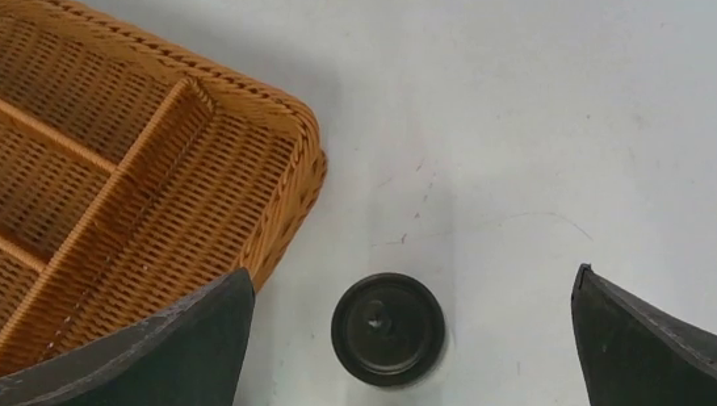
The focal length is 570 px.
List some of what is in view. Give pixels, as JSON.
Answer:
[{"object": "brown wicker divided tray", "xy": [288, 130]}]

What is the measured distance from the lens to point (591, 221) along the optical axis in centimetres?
40.7

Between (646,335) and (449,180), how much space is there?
0.346m

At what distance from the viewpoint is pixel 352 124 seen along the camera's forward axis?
476 mm

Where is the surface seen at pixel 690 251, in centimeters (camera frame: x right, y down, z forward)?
(23.9, 3.5, 38.5)

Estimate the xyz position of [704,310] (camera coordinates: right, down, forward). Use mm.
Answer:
(241, 75, 369)

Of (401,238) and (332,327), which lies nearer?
(332,327)

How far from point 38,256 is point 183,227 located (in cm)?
9.9

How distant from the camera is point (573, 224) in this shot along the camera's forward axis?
0.409m

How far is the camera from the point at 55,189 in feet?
1.630

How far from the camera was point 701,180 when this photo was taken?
0.401m

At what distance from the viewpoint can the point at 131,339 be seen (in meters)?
0.100

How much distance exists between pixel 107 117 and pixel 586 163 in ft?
1.325

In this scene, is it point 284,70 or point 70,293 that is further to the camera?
point 284,70

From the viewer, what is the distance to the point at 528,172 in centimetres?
43.0

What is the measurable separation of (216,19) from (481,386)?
0.400m

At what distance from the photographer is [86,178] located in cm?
49.4

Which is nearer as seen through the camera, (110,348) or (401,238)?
(110,348)
